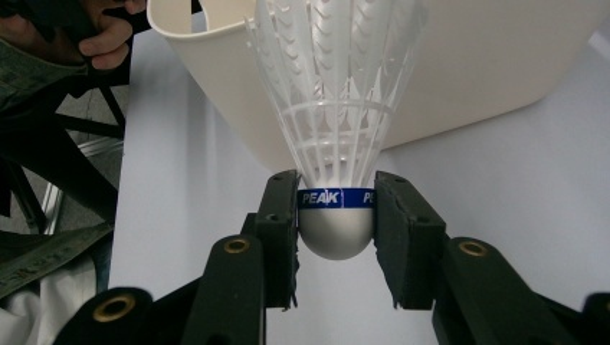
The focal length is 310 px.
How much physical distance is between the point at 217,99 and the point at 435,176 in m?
0.166

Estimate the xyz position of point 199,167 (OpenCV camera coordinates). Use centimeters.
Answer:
(-9.9, -0.5, 29.4)

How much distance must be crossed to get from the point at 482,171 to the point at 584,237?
7.0cm

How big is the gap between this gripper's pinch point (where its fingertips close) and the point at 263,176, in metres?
0.165

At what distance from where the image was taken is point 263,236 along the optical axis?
7.2cm

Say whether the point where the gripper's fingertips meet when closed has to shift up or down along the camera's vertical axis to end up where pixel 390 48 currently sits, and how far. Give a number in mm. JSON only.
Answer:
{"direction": "up", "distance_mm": 41}

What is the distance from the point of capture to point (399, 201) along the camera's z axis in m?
0.081

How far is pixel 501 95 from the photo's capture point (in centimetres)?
21.3

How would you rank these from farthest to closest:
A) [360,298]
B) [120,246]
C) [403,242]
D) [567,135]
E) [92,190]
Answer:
[92,190], [120,246], [567,135], [360,298], [403,242]

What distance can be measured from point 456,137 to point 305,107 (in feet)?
0.658

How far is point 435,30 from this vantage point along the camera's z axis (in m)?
0.151

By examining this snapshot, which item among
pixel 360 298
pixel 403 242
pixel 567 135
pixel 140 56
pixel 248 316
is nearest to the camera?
pixel 248 316

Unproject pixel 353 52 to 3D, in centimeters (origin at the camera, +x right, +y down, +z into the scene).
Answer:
(1.3, -3.2, 8.4)

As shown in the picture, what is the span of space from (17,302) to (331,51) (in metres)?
0.419

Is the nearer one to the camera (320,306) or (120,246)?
(320,306)

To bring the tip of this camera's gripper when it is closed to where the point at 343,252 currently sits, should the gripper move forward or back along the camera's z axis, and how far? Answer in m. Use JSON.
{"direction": "back", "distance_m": 0.021}

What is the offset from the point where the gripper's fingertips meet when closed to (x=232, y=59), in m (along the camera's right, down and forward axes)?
(-0.042, -0.059, 0.033)

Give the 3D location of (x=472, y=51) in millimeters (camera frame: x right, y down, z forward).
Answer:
(91, -66, 169)

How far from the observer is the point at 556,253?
0.194m

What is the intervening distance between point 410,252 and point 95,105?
173.1cm

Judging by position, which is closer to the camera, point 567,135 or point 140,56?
point 567,135

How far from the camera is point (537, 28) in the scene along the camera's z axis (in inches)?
6.48

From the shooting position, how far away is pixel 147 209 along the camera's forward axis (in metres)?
0.284

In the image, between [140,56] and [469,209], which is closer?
[469,209]

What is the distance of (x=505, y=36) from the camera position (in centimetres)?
16.5

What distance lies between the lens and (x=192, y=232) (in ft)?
0.856

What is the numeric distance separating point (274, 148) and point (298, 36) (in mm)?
142
